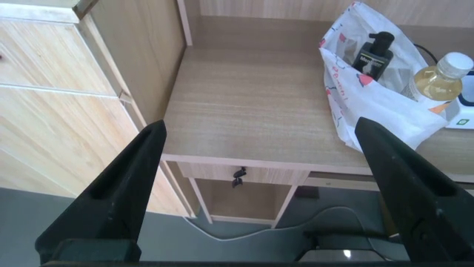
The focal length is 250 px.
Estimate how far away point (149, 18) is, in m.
0.457
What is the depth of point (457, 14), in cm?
66.4
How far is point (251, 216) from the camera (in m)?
0.990
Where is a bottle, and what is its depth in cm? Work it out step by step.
Pixel: (433, 88)
Edge pixels: (427, 67), (456, 97)
Span in pixels = √((456 − 427)² + (97 − 67)²) = 42 px
Actual span ≈ 6.3 cm
Depth = focal length × actual span / span in pixels = 250 × 6.3 / 42 = 37.5 cm
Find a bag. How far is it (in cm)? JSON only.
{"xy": [363, 97], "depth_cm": 42.1}
